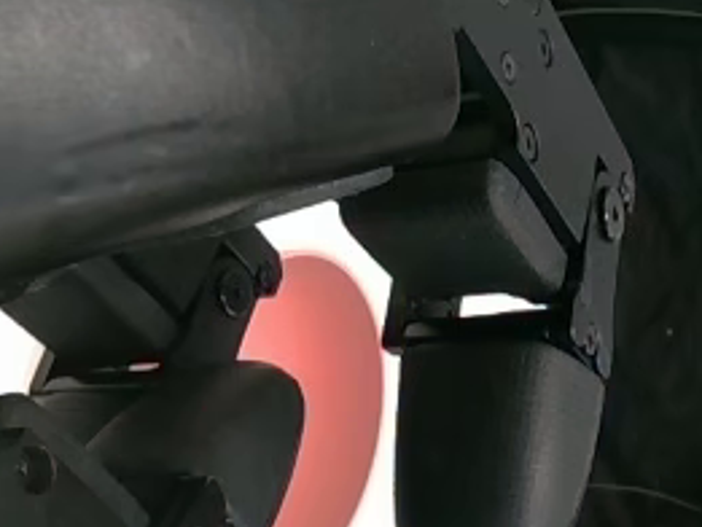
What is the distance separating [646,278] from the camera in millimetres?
989

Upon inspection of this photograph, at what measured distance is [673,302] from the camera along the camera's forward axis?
986 millimetres

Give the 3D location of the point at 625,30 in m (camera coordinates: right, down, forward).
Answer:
(0.231, -0.194, 0.907)

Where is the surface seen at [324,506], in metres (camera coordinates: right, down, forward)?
(-0.010, 0.089, 0.386)

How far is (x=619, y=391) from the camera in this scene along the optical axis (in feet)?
3.428

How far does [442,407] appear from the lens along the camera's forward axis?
0.122 m

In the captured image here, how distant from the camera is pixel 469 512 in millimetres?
118

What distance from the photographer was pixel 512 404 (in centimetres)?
11.7

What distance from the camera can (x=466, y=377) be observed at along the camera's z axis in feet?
0.397

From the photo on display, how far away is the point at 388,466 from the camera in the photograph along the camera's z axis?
0.529 meters

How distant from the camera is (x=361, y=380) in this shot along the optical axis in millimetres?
399
